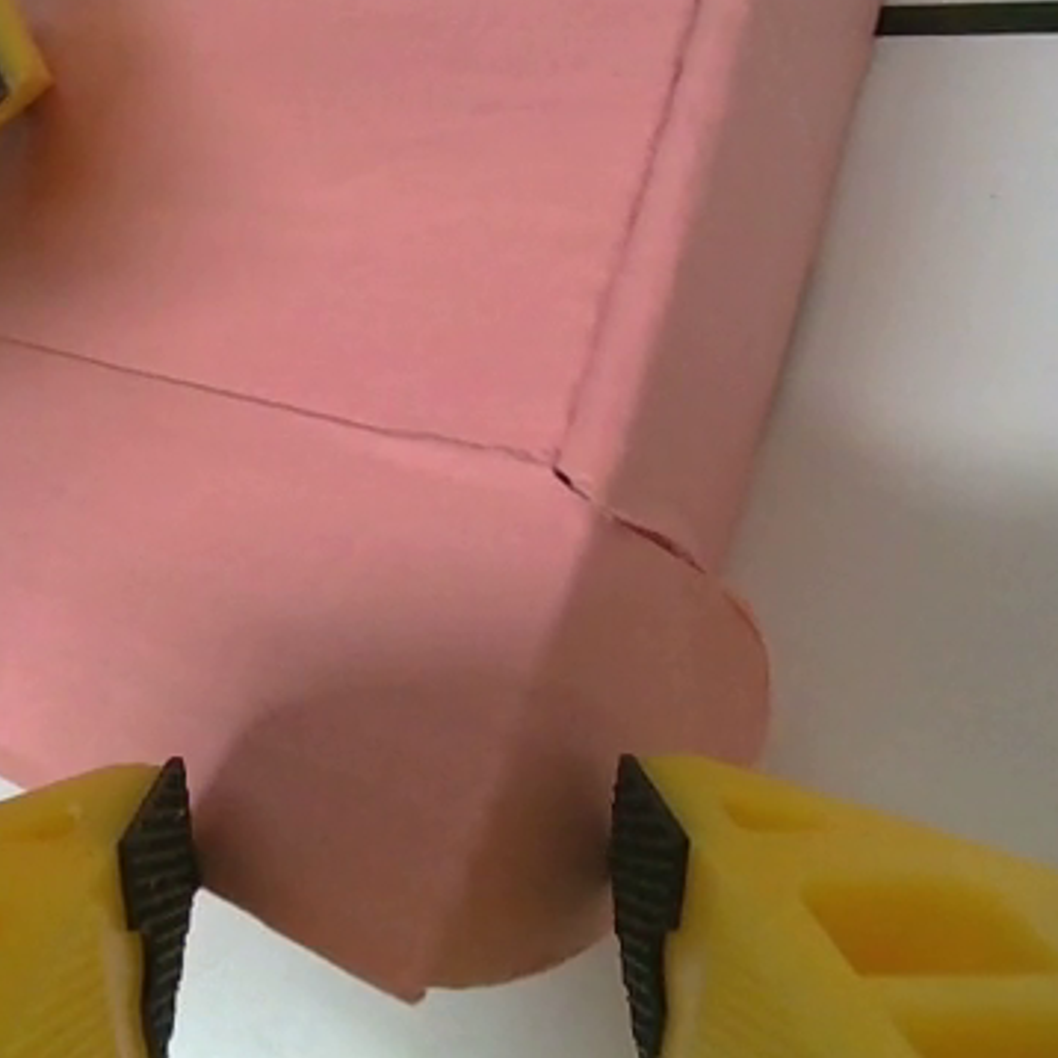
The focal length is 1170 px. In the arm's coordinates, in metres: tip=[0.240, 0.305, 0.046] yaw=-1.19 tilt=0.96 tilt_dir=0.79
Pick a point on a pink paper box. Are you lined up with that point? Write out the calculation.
Pink paper box: pixel (288, 421)
Going straight down, the gripper lands at: (400, 821)
Error right in the picture ≈ -0.007 m
Error up in the picture ≈ 0.033 m
Picture right, in the arm's axes = (cos(yaw), sin(yaw)) = (cos(-1.19), sin(-1.19)) = (0.372, -0.928)
Picture up, in the arm's axes = (-sin(yaw), cos(yaw)) = (0.928, 0.372)
Move = error right × picture right + error up × picture up = -0.007 × (0.372, -0.928) + 0.033 × (0.928, 0.372) = (0.028, 0.019) m
Goal = tip + move = (0.240, 0.305) + (0.028, 0.019) = (0.268, 0.324) m
Length of the move = √(0.028² + 0.019²) = 0.034 m
Lined up (within 0.02 m)? 0.034 ≥ 0.02, so no
